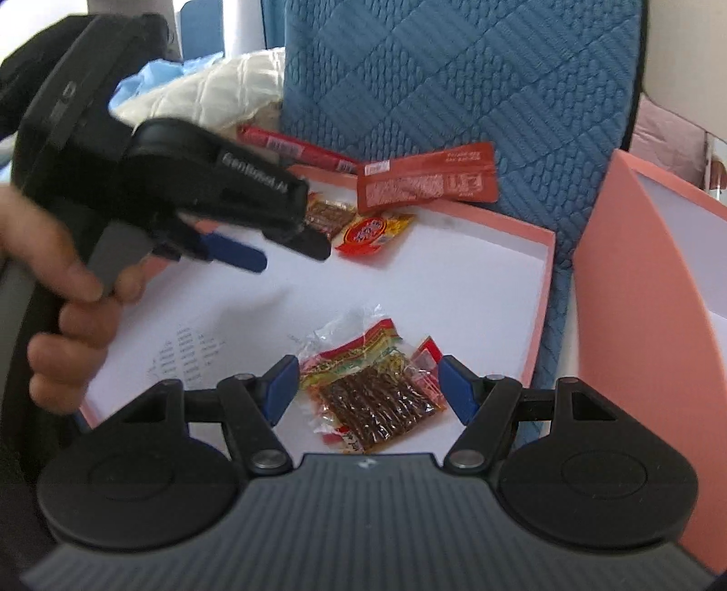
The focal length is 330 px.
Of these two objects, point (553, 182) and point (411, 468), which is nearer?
point (411, 468)

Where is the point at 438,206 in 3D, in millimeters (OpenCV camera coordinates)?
(71, -77, 335)

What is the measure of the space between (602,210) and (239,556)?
30.4 centimetres

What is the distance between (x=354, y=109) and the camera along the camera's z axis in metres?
0.333

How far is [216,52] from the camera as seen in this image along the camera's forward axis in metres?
1.296

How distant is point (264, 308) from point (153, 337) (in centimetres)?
10.4

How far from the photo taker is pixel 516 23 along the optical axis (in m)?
0.200

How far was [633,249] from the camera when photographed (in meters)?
0.158

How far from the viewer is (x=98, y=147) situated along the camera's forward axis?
0.091 meters

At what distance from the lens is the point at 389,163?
1.089 ft

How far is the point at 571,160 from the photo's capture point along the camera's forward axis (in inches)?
9.56

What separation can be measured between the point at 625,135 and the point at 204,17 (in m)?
1.907

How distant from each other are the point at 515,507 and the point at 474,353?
0.195 meters

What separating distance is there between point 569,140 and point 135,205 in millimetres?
312

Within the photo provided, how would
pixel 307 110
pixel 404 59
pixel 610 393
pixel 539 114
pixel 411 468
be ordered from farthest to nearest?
pixel 307 110 → pixel 404 59 → pixel 539 114 → pixel 610 393 → pixel 411 468

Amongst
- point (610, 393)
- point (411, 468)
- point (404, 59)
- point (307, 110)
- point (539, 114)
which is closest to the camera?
point (411, 468)

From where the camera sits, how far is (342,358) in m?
0.231

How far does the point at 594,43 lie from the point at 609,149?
92 millimetres

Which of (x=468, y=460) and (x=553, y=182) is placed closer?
(x=468, y=460)

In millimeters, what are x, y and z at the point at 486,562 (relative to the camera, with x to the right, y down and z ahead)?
(16, 38, 32)

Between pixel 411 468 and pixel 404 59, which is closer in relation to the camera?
pixel 411 468

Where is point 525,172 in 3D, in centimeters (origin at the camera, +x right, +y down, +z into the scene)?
(14.6, -10.2, 28.0)

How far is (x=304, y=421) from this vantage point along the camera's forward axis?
0.200 metres
